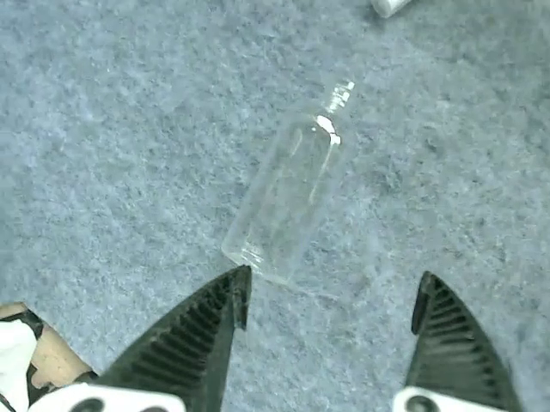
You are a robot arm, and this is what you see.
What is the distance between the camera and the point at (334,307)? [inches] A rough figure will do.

9

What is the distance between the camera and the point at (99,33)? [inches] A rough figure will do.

9

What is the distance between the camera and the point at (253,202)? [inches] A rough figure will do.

9

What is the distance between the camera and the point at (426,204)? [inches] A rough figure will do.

9

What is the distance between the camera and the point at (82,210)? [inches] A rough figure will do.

9

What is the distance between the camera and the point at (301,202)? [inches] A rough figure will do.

9

